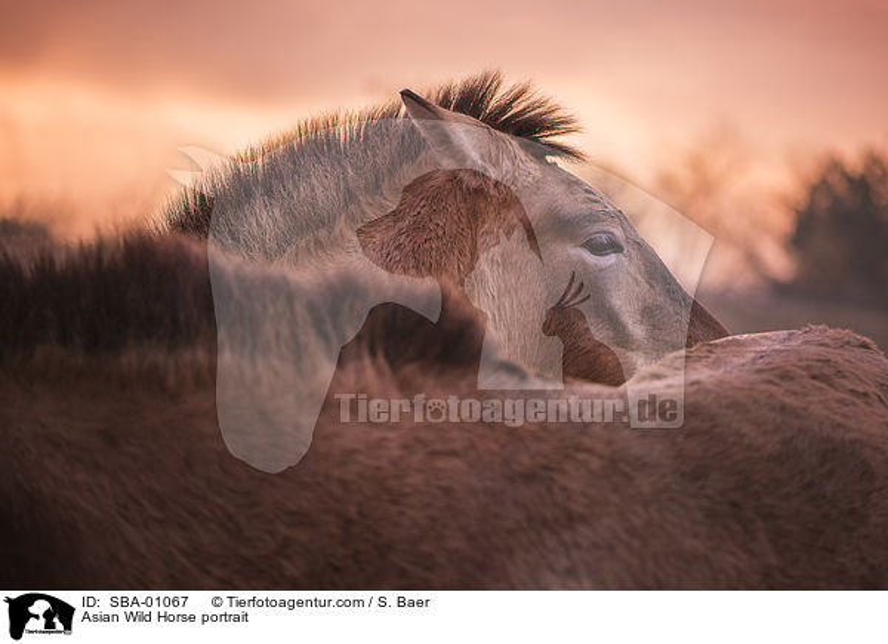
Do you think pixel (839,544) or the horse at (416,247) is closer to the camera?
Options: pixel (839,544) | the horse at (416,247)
pixel (839,544)
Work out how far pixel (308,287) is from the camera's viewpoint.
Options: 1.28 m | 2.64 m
1.28 m
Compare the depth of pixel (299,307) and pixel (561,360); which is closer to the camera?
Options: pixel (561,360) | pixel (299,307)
pixel (299,307)
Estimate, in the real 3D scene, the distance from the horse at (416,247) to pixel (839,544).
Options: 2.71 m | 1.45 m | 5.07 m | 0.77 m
0.77 m
